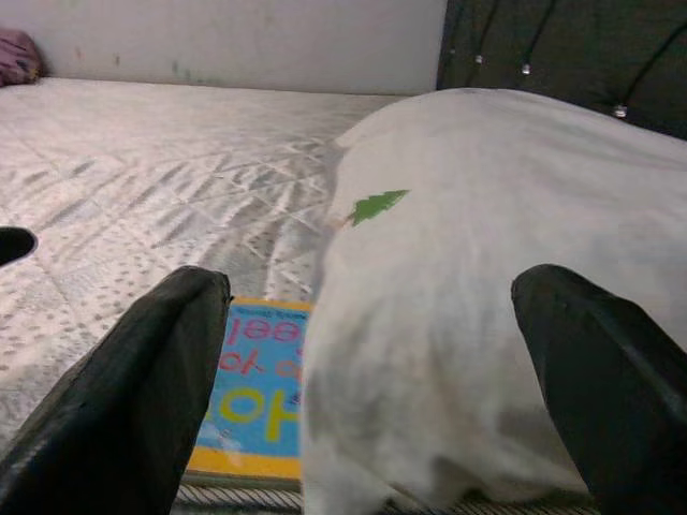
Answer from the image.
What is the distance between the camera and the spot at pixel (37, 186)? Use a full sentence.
The spot at pixel (37, 186) lies at roughly 25.0 inches from the camera.

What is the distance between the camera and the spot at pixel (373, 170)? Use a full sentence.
The spot at pixel (373, 170) lies at roughly 14.9 inches from the camera.

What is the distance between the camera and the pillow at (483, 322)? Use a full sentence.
The pillow at (483, 322) lies at roughly 8.8 inches from the camera.

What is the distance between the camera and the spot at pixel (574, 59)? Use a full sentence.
The spot at pixel (574, 59) lies at roughly 22.0 inches from the camera.

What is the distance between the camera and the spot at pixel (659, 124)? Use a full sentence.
The spot at pixel (659, 124) lies at roughly 16.0 inches from the camera.

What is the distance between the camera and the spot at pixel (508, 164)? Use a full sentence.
The spot at pixel (508, 164) lies at roughly 11.7 inches from the camera.

